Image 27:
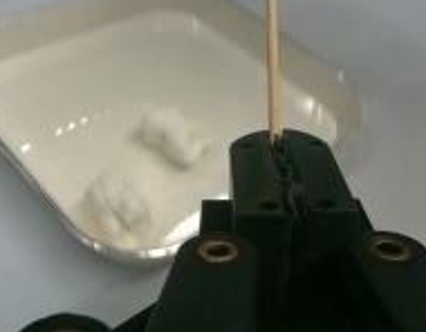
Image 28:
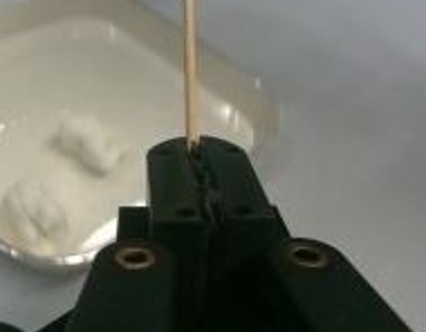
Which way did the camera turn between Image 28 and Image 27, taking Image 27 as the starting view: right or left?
Right.

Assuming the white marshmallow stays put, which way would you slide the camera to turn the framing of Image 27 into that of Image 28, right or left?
Right.

